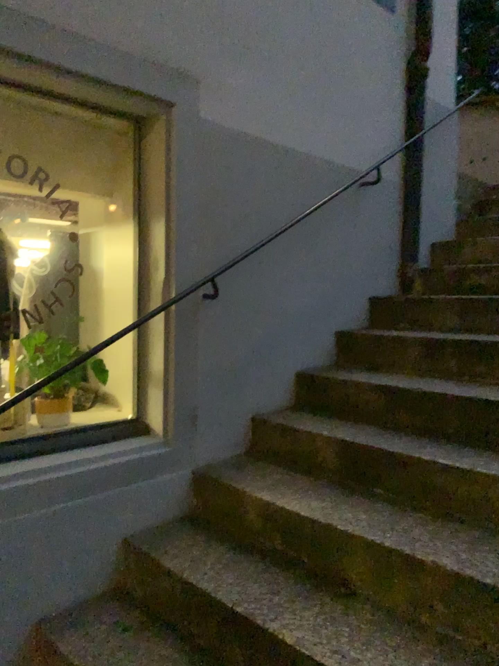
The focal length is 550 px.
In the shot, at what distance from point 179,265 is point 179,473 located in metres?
0.81

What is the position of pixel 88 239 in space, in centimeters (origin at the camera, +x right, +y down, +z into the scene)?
(-79, -43, 274)

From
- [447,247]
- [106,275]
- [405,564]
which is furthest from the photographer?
[447,247]

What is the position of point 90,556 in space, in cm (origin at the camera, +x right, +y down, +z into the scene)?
(-54, 79, 190)

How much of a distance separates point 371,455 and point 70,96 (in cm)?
167

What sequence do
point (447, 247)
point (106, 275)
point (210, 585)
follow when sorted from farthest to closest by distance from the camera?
point (447, 247) → point (106, 275) → point (210, 585)

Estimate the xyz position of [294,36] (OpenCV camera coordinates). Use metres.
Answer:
(0.20, -1.30, 2.48)

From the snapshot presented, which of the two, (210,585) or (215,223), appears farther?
(215,223)

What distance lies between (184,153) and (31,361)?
0.99 metres

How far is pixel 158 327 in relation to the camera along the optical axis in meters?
2.17

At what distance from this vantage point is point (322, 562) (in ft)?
5.63

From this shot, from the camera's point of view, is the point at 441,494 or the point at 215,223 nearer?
the point at 441,494

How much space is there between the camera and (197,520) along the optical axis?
210 cm

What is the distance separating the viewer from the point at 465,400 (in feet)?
6.76

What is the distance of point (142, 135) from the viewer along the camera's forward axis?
2.18 m

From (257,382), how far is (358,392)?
1.46 feet

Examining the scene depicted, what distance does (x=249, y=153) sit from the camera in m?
2.34

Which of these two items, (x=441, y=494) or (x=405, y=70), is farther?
(x=405, y=70)

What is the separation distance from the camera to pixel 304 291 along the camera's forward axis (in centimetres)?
264

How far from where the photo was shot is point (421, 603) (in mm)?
1477

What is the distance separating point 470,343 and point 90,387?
5.42ft

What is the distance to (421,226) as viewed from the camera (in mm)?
3369

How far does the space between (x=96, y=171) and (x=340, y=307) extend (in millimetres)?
1352
